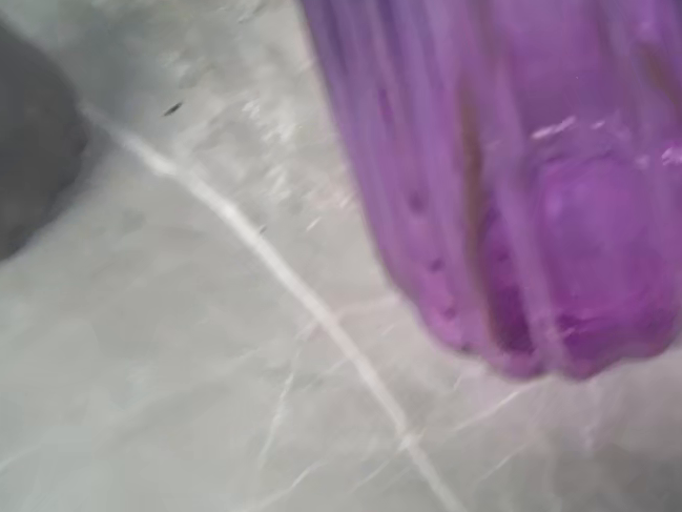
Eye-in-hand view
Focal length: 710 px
> point (495, 249) or point (341, 505) nearer to camera
point (495, 249)
> point (647, 181) or point (26, 412) nearer to camera
point (647, 181)
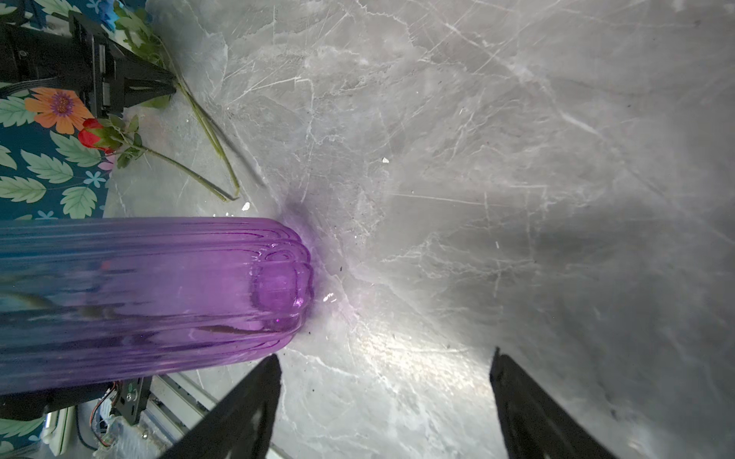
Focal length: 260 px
> point (492, 19) or point (297, 429) nearer to camera
point (492, 19)
> point (626, 18) or point (331, 111) nearer to camera
point (626, 18)
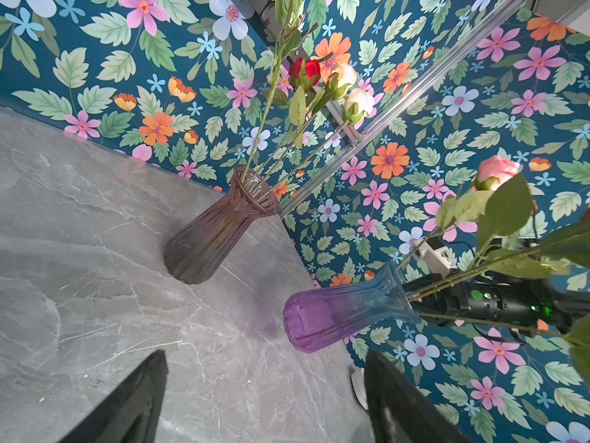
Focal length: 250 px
> point (516, 385) or point (172, 83) nearer to camera
point (172, 83)
